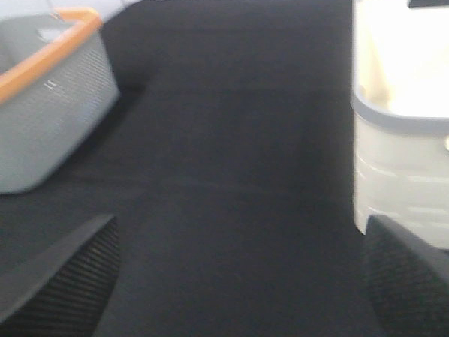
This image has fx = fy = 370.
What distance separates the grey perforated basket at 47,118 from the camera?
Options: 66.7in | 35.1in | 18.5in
18.5in
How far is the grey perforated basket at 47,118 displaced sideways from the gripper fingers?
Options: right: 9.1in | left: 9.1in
left: 9.1in
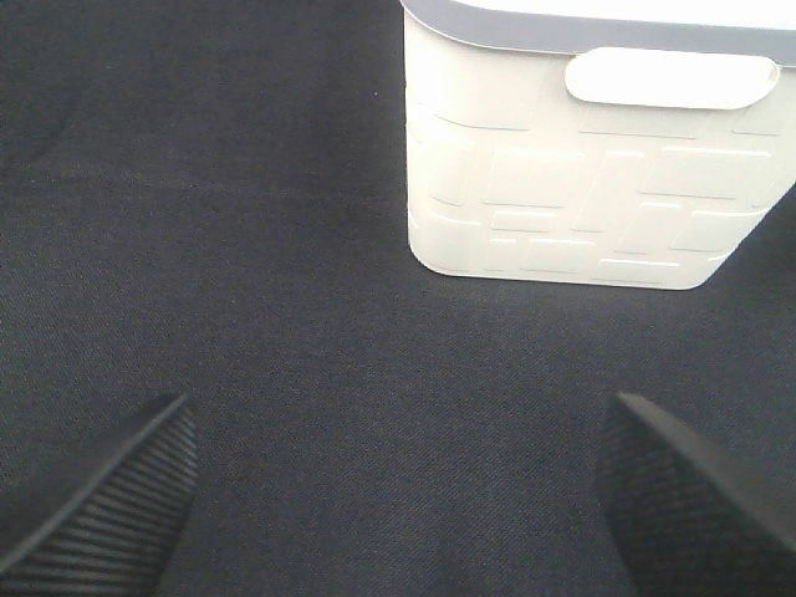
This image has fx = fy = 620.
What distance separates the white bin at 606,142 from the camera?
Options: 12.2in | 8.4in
12.2in
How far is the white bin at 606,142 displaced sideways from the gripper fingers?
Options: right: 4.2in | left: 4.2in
right: 4.2in
